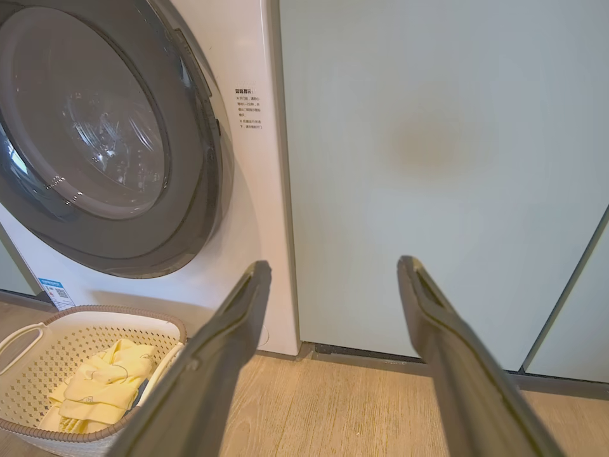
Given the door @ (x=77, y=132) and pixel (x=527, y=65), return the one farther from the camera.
The door @ (x=77, y=132).
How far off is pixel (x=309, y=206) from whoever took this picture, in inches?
17.3 in.
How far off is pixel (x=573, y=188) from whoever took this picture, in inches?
13.4 in.
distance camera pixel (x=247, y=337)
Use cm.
8.4 cm.
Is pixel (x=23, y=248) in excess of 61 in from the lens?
No.
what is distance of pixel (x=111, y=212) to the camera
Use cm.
54.7 cm.
